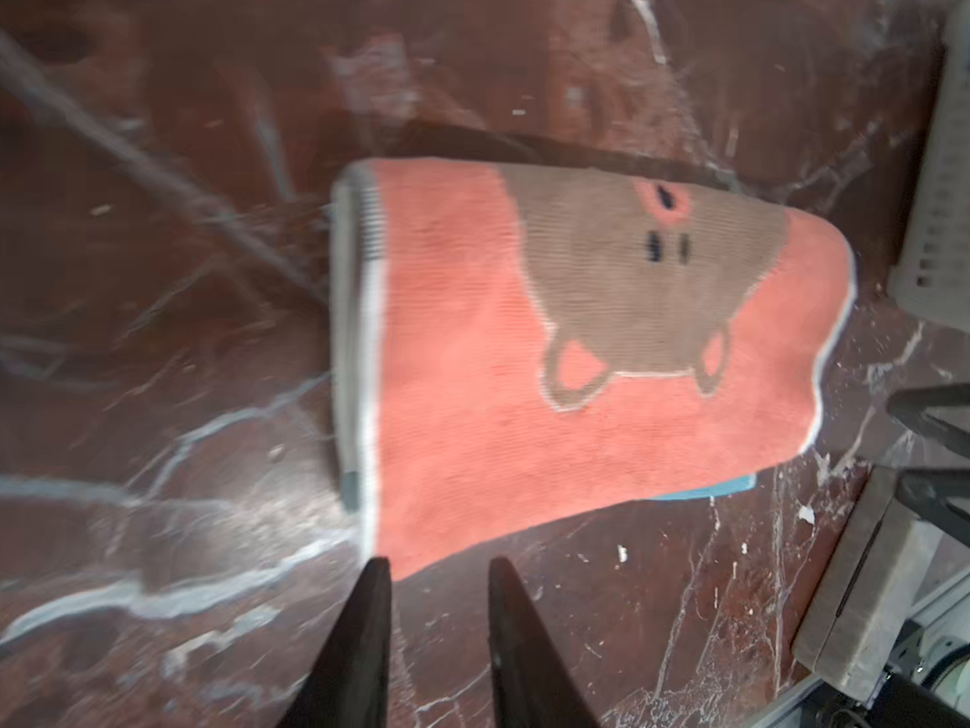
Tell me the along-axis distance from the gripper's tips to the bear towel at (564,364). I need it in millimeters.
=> 81 mm.
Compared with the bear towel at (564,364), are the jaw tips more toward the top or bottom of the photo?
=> Bottom.
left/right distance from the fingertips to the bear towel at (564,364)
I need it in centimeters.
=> Right 4.8 cm.
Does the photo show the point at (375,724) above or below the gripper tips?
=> Below.
